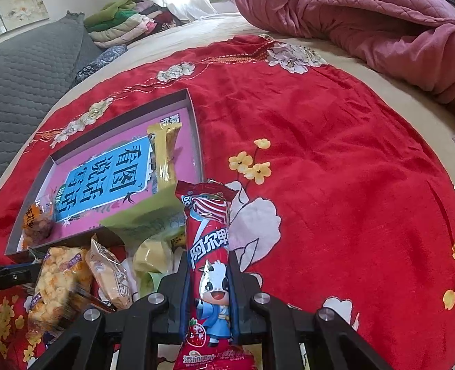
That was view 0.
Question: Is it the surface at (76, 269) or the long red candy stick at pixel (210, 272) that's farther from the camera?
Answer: It's the surface at (76, 269).

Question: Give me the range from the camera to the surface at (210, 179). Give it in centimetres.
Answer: I'd say 20.1 cm.

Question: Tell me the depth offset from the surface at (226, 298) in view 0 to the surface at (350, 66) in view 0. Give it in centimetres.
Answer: 27.9 cm more distance.

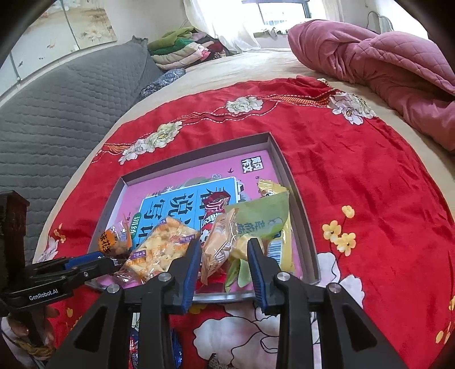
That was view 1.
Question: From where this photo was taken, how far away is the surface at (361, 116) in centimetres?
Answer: 27.4 cm or so.

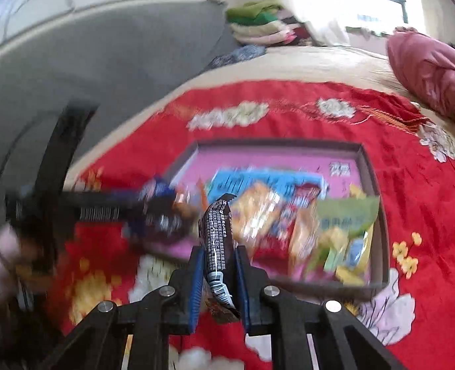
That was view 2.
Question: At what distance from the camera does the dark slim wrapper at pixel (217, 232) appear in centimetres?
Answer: The dark slim wrapper at pixel (217, 232) sits about 12.5 cm away.

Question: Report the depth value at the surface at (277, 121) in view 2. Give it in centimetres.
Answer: Roughly 40.0 cm.

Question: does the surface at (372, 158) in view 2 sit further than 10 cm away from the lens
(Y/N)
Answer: Y

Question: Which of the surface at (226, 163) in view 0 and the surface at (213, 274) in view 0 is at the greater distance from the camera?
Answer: The surface at (226, 163) in view 0 is farther.

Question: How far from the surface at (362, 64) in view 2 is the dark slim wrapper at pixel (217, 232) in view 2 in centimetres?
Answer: Best guess: 114.2 cm.

